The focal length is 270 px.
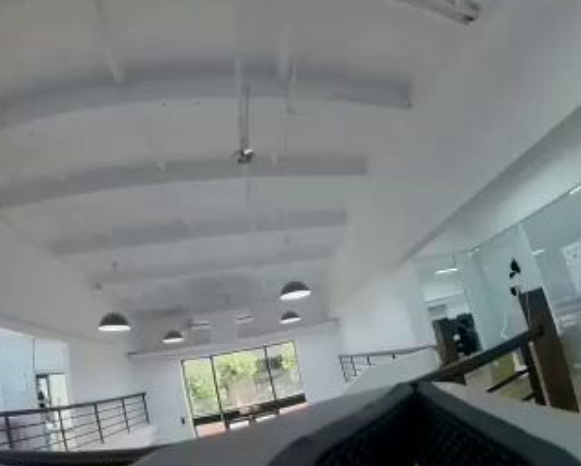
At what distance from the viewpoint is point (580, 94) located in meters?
0.93

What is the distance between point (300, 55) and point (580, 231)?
4.03 metres

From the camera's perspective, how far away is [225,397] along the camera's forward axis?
676.5 centimetres

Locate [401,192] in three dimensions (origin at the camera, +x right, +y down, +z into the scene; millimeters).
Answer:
(1358, -533, 3298)

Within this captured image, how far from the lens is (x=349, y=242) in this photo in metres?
5.55

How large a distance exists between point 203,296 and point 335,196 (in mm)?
4664

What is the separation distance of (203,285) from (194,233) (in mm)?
2332

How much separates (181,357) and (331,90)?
722.7cm

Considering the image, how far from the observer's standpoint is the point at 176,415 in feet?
22.46

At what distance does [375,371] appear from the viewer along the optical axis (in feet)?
8.49

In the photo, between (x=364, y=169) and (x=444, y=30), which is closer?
(x=444, y=30)

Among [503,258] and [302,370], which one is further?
[302,370]

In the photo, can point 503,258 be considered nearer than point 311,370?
Yes

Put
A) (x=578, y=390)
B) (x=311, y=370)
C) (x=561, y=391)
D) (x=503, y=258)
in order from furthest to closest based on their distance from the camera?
(x=311, y=370)
(x=503, y=258)
(x=578, y=390)
(x=561, y=391)

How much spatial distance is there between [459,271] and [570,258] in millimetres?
2162

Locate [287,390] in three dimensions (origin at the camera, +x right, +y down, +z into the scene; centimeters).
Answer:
(-30.2, 404.6, 687.5)

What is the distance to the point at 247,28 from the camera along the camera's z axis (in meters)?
2.31

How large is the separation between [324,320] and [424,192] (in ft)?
18.04

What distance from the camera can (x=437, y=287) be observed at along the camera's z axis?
512.8 centimetres

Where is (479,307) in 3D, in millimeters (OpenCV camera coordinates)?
(3353, 1411, 4105)

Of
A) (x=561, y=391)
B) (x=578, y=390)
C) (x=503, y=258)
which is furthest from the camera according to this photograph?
(x=503, y=258)

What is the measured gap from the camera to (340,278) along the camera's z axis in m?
6.48

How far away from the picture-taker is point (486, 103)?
1722mm
